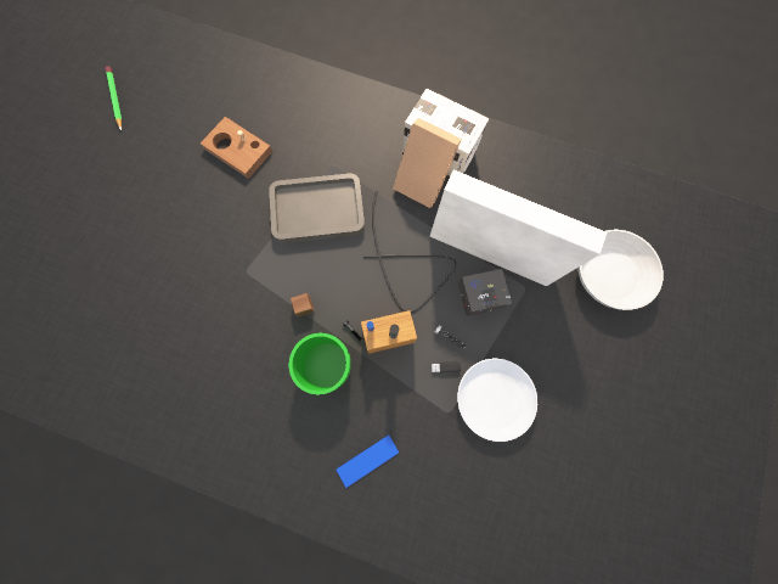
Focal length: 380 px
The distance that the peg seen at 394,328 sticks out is 5.8 centimeters.
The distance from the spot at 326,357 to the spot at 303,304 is 8.8 centimeters.
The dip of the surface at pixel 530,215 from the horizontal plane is 0 deg.
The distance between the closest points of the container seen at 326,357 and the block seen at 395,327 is 2.6 centimeters.
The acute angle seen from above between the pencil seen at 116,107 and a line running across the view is 72 deg.
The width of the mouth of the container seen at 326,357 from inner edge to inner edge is 7.4 centimeters.
